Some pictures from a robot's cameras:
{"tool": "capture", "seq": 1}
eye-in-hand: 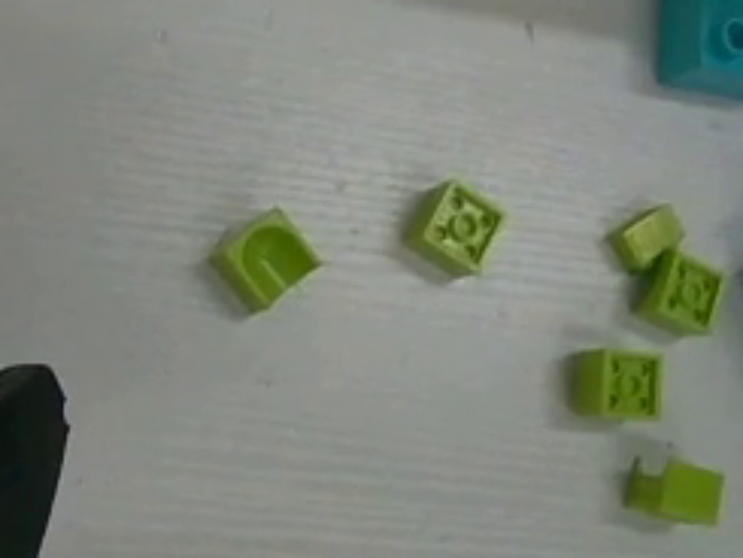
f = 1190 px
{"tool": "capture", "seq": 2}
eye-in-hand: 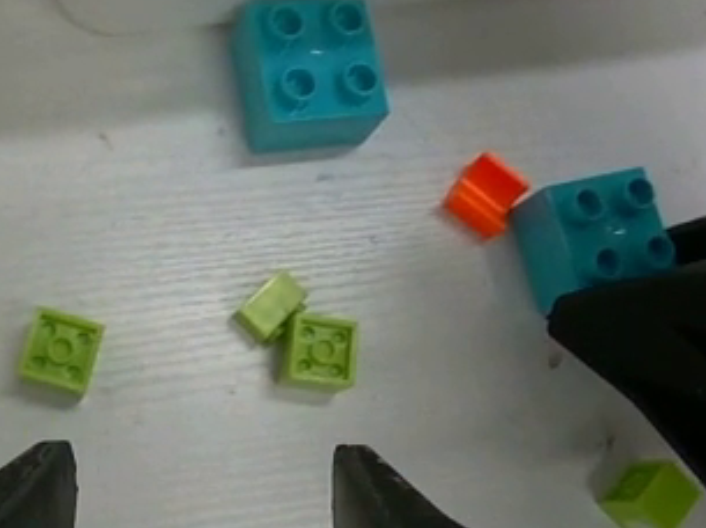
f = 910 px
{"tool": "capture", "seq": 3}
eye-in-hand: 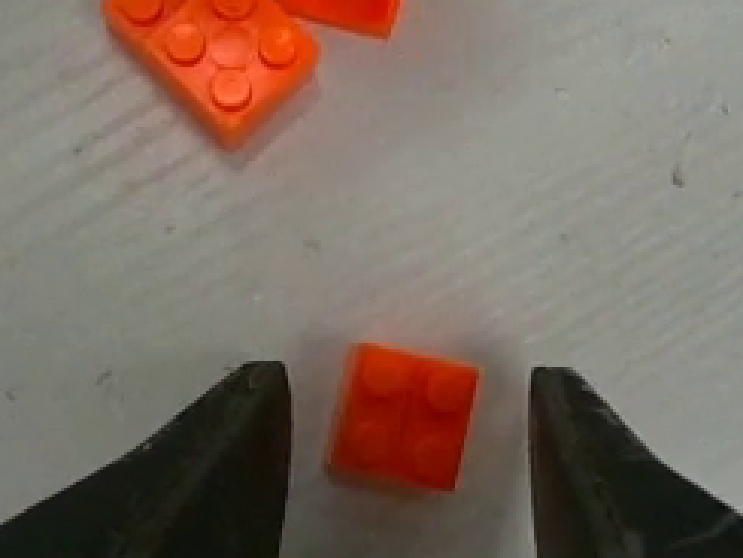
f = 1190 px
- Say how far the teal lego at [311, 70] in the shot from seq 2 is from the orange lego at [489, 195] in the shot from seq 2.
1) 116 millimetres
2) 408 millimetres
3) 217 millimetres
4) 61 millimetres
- 4
